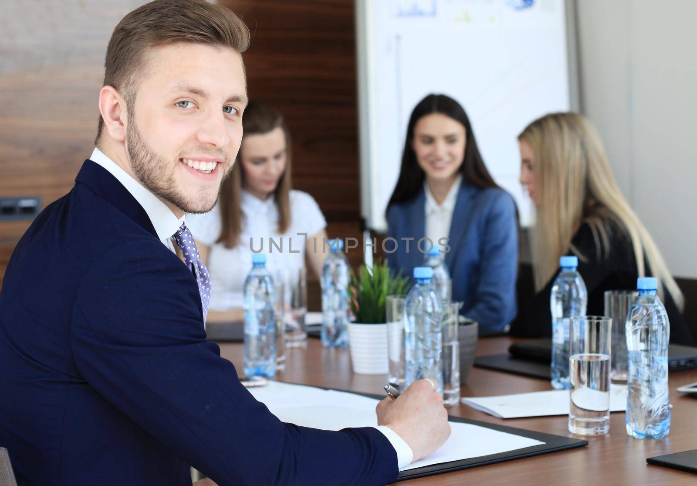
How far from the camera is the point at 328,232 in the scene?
3.96 metres

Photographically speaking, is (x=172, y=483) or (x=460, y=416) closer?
(x=172, y=483)

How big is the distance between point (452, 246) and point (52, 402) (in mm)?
2288

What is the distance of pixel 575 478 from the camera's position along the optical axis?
103cm

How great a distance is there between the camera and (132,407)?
0.91m

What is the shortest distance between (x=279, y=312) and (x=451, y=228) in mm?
1198

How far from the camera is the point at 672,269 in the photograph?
11.4 feet

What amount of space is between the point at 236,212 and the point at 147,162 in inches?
83.2

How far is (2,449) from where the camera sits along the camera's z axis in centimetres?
88

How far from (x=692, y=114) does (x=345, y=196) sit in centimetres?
168

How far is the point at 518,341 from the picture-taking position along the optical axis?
2188mm

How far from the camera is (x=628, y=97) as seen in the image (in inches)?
147

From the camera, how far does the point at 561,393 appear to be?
1.50m

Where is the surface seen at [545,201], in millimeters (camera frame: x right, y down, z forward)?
(669, -140, 2633)

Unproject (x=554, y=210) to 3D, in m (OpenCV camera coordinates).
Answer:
(0.69, -0.11, 2.59)

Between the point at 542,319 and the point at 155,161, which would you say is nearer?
the point at 155,161

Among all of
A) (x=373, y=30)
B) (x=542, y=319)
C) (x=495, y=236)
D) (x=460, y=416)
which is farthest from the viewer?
(x=373, y=30)

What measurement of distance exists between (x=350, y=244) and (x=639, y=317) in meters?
2.80

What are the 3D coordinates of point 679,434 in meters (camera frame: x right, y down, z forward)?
(0.52, 0.30, 1.22)

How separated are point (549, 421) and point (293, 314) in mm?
1122

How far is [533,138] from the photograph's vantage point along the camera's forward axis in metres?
2.73

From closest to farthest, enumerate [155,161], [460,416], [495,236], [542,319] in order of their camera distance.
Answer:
[155,161] < [460,416] < [542,319] < [495,236]

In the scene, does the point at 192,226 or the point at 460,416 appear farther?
the point at 192,226
